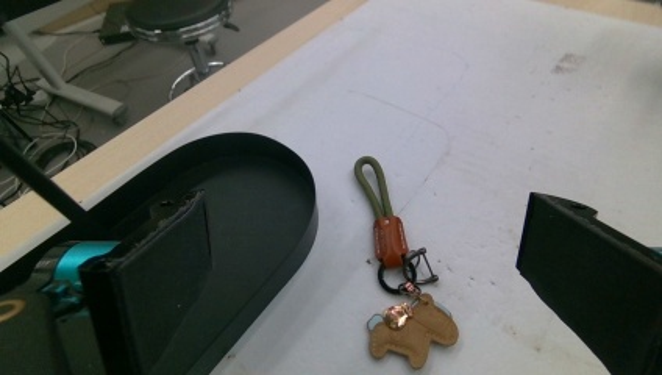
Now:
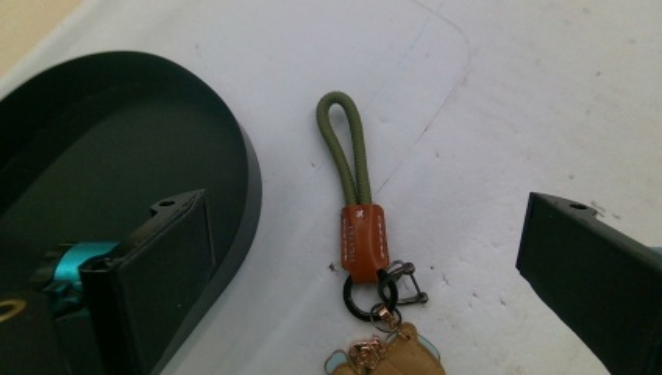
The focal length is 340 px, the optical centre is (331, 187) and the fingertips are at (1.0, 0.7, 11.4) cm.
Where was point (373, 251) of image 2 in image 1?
[397, 244]
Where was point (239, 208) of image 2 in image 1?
[304, 224]
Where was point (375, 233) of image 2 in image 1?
[397, 233]
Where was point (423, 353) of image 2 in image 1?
[439, 313]
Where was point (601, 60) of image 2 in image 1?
[532, 141]
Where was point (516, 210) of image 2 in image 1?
[492, 225]
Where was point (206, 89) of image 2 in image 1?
[287, 152]
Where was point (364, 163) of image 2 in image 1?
[387, 195]
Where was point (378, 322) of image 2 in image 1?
[404, 293]
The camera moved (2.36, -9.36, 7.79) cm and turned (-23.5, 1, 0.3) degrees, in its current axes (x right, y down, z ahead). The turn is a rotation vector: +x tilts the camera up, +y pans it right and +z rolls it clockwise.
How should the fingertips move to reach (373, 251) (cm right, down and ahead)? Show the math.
In image 1: (397, 244)
Lens distortion: small
With the camera's turn undone = (397, 244) rotated by (23.5, -1, -0.3) degrees = (392, 102)
Parallax in y = 102 - 251 = -149 px
Pixels from centre = 102 - 187 = -85 px
Depth = (focal length * move down - pixels from centre * move ahead) / parallax = (340 * (-9.36) - (-85) * 7.79) / (-149) = (-3182.4 - (-662.15)) / (-149) = -2520.25 / (-149) = 16.9 cm
Right of the camera = (x - centre x) * depth / focal length = (373 - 331) * 16.9 / 340 = 2.1 cm
Down from the camera = (y - centre y) * depth / focal length = (251 - 187) * 16.9 / 340 = 3.2 cm
From the fingertips = (right, down, depth) - fingertips = (2.1, 3.2, 16.9) - (1.0, 0.7, 11.4) = (1.1, 2.5, 5.5) cm
Between the fingers? no
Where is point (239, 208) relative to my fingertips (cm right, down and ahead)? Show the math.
In image 1: (304, 224)
Lens distortion: small
With the camera's turn undone = (304, 224) rotated by (23.5, -1, -0.3) degrees = (297, 81)
Parallax in y = 81 - 208 = -127 px
Pixels from centre = 81 - 187 = -106 px
Depth = (focal length * move down - pixels from centre * move ahead) / parallax = (340 * (-9.36) - (-106) * 7.79) / (-127) = (-3182.4 - (-825.74)) / (-127) = -2356.66 / (-127) = 18.6 cm
Right of the camera = (x - centre x) * depth / focal length = (239 - 331) * 18.6 / 340 = -5.0 cm
Down from the camera = (y - centre y) * depth / focal length = (208 - 187) * 18.6 / 340 = 1.1 cm
From the fingertips = (right, down, depth) - fingertips = (-5.0, 1.1, 18.6) - (1.0, 0.7, 11.4) = (-6.0, 0.4, 7.2) cm
Between the fingers? no
